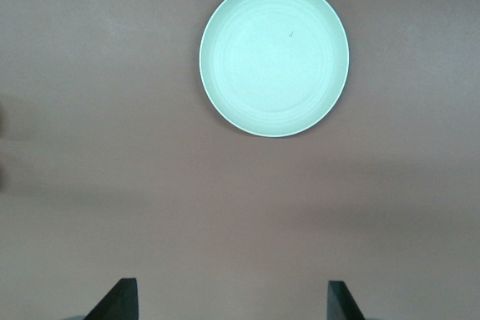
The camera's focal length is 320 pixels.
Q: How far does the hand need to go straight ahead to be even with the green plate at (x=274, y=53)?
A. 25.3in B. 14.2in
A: B
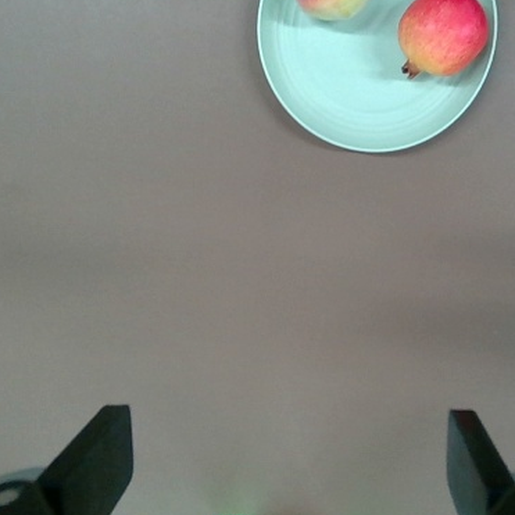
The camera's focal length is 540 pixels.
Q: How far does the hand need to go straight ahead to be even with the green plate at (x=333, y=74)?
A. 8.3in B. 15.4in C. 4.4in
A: B
